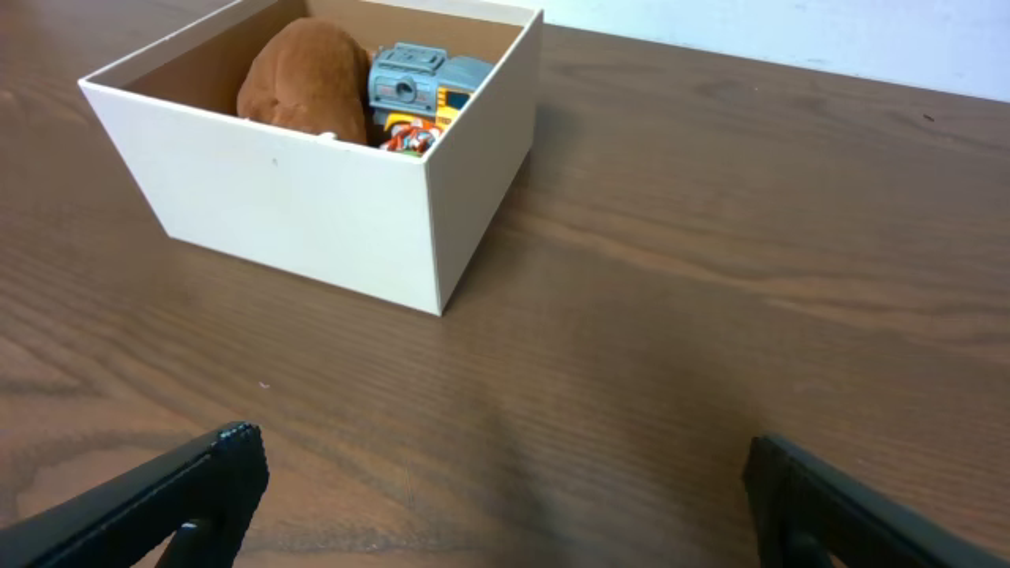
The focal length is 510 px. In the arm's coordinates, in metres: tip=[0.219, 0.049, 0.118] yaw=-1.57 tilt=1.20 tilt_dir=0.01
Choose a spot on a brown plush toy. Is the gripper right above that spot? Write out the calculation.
Brown plush toy: pixel (303, 93)
Spot straight below the gripper: below the image
Offset right in the image ≈ -0.123 m
Offset up in the image ≈ 0.255 m
Image right, in the arm's axes = (cos(yaw), sin(yaw)) = (cos(-1.57), sin(-1.57)) = (0.001, -1.000)
Image up, in the arm's axes = (-sin(yaw), cos(yaw)) = (1.000, 0.001)
Move = offset right · image right + offset up · image up = -0.123 · (0.001, -1.000) + 0.255 · (1.000, 0.001) = (0.255, 0.123) m
New position = tip + move = (0.219, 0.049) + (0.255, 0.123) = (0.474, 0.172) m
Distance to move = √(0.255² + 0.123²) = 0.283 m
Lined up (within 0.02 m)? 0.283 ≥ 0.02, so no
